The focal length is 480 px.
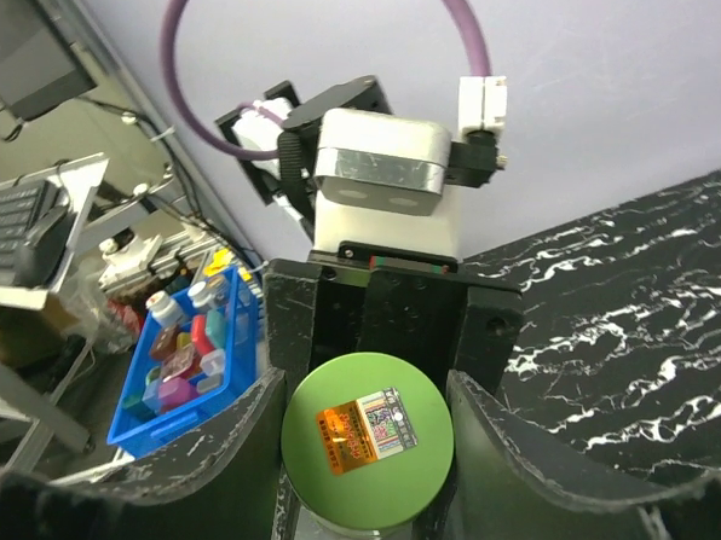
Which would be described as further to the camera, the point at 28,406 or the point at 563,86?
the point at 28,406

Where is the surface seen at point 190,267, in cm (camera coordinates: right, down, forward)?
(-37.1, -0.5, 104.5)

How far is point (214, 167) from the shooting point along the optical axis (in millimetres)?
657

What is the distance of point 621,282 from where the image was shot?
59.3 cm

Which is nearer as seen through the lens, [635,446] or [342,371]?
[342,371]

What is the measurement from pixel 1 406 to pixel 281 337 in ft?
5.779

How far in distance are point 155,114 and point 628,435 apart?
2.073 feet

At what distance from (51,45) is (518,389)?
1.947ft

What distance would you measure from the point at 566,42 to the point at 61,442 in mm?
1878

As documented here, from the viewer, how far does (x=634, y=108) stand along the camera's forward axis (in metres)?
0.700

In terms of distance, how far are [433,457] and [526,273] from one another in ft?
1.933

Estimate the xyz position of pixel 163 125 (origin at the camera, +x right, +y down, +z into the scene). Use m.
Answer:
(-0.240, -0.178, 0.585)

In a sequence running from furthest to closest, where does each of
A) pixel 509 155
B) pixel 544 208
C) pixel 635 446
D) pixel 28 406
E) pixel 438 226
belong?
pixel 28 406 > pixel 544 208 > pixel 509 155 > pixel 635 446 > pixel 438 226

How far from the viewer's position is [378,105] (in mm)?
246

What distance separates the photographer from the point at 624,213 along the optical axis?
0.681 metres

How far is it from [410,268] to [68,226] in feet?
1.449

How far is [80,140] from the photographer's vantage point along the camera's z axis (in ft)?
3.610

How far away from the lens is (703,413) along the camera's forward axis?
441 millimetres

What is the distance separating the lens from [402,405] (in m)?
0.135

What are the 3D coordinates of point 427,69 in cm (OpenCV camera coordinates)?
(9.4, -28.0, 65.9)

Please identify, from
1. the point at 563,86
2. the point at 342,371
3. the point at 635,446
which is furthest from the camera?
the point at 563,86

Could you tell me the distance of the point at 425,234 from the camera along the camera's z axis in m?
0.192
